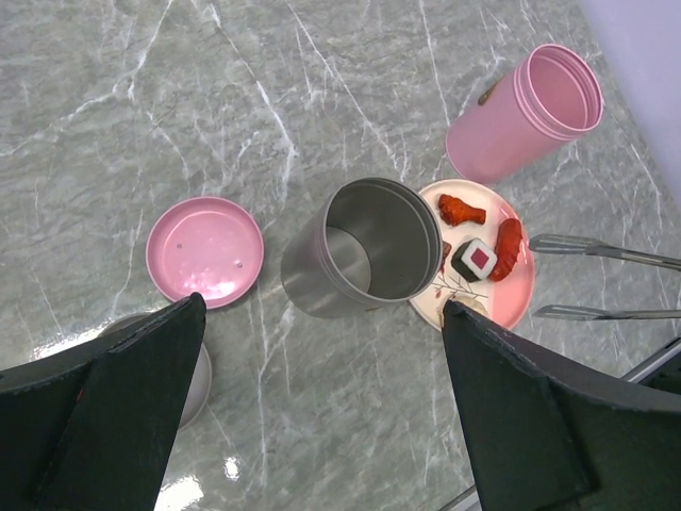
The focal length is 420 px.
Input: Given the pink lid located at (x=204, y=250) and the surface at (x=402, y=293), return the one farther from the camera. Tell me briefly.
Output: It would be the pink lid located at (x=204, y=250).
Input: depth from camera for the surface at (x=63, y=19)
Tell me briefly.
Output: About 43.7 cm from the camera.
Input: What's the camera depth reading for the grey cylinder located at (x=367, y=250)? Tell me briefly.
Output: It's about 47.9 cm away.
Input: Given 24 cm, is the surface at (x=64, y=129) nearer the camera than that?
Output: No
Input: distance camera the surface at (x=655, y=52)
Tell me briefly.
Output: Around 71.7 cm.
